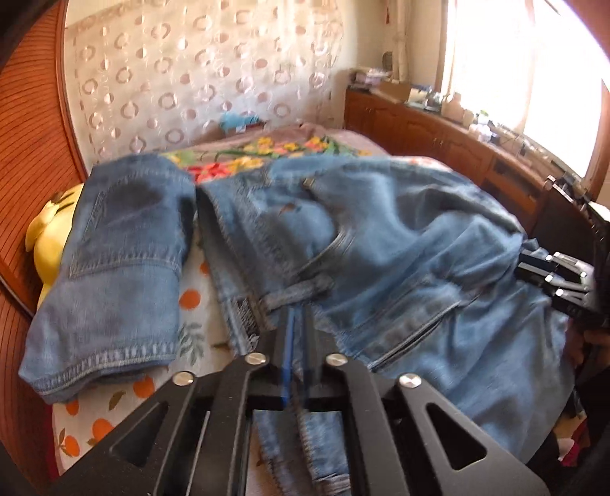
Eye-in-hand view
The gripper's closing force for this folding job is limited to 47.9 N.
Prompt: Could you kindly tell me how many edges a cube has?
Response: A cube has twelve edges.

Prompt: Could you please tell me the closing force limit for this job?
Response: 47.9 N

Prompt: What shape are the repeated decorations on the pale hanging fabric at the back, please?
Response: Round rings

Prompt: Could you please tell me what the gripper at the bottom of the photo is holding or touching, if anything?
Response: Its jaws are at a piece of blue denim clothing.

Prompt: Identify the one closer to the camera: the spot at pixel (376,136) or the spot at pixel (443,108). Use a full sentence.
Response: Of the spot at pixel (376,136) and the spot at pixel (443,108), the shallower in depth is the spot at pixel (443,108).

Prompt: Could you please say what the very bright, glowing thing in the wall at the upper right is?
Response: A window

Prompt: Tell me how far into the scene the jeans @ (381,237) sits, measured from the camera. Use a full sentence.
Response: The distance between the camera and the jeans @ (381,237) comes out to 7.3 inches.

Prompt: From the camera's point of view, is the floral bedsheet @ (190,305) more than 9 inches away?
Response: No.

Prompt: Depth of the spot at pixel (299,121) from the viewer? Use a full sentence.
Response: In camera coordinates, the spot at pixel (299,121) has a depth of 67.3 inches.

